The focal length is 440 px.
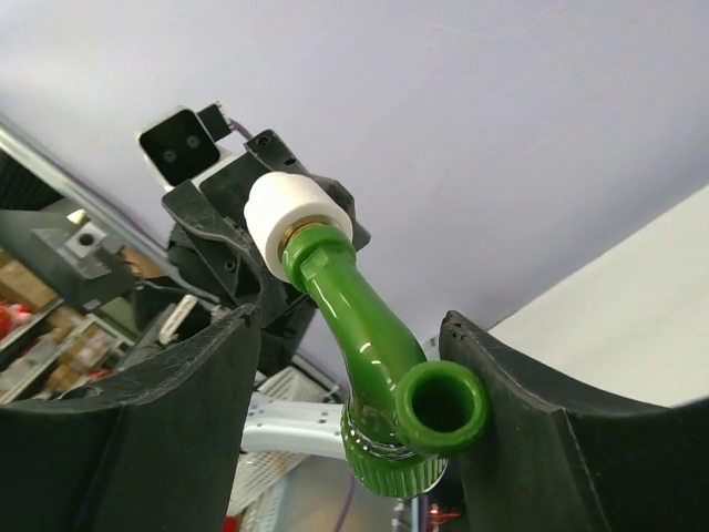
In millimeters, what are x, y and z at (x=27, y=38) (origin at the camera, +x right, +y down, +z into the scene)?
(-468, -323, 612)

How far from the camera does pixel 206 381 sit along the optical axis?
98 millimetres

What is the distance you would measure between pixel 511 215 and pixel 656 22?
0.292 metres

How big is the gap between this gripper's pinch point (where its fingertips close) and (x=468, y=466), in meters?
0.060

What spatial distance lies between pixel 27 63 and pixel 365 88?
0.498 m

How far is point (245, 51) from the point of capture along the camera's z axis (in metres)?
0.590

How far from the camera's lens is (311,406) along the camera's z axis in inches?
20.46

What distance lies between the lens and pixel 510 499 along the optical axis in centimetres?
8.1

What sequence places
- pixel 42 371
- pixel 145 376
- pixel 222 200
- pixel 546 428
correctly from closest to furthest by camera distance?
pixel 546 428
pixel 145 376
pixel 222 200
pixel 42 371

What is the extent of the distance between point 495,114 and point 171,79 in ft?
1.521

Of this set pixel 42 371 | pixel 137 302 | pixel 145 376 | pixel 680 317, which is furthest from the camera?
pixel 42 371

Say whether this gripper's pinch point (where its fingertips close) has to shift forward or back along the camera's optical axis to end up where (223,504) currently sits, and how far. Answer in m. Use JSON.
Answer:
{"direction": "back", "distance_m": 0.038}

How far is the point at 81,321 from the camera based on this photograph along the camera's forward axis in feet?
10.955

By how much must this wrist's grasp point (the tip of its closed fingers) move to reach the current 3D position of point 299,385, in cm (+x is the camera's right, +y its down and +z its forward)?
(-10.5, 21.0, 67.6)

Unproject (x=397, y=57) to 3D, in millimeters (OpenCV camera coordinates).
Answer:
(54, -277, 575)

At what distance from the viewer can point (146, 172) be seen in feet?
2.288

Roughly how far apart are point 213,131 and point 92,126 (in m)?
0.503

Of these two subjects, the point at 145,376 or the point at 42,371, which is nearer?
the point at 145,376

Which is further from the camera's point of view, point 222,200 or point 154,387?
point 222,200

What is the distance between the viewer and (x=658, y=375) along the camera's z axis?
0.433 m

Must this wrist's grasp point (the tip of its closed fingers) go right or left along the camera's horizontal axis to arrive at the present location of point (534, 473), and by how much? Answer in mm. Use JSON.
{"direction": "right", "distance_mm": 32}

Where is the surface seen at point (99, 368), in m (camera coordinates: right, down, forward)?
(-1.942, 0.778, 3.245)

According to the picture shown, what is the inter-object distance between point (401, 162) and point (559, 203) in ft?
0.810

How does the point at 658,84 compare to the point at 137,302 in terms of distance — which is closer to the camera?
the point at 658,84

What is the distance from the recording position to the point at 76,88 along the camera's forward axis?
640 millimetres

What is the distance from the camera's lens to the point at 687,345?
43.2cm

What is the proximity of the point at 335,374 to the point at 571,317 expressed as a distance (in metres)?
0.461
